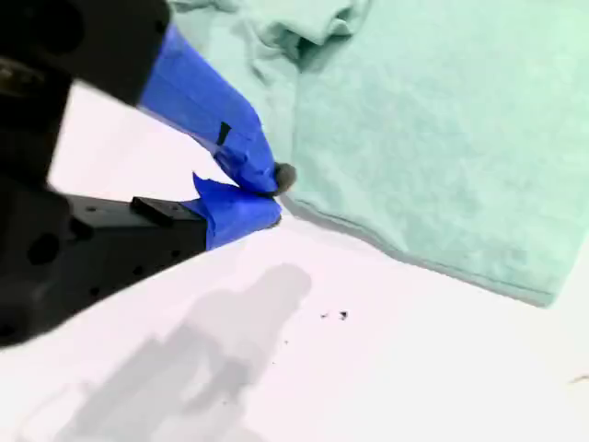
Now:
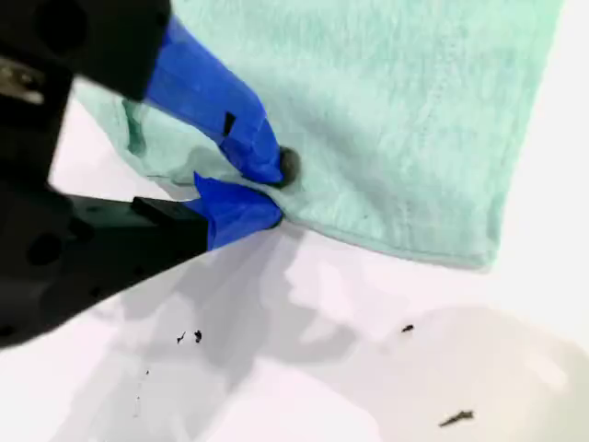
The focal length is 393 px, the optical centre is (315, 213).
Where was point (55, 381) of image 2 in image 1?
[119, 368]
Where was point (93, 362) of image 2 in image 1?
[171, 350]
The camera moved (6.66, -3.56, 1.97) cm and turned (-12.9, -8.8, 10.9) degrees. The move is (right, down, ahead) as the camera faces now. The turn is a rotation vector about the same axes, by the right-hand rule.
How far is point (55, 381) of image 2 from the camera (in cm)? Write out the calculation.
In image 1: (119, 368)
Lens distortion: too large to triangulate
Estimated depth ≈ 17.1 cm
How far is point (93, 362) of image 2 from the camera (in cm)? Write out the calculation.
In image 1: (171, 350)
Lens distortion: too large to triangulate
Estimated depth ≈ 16.5 cm
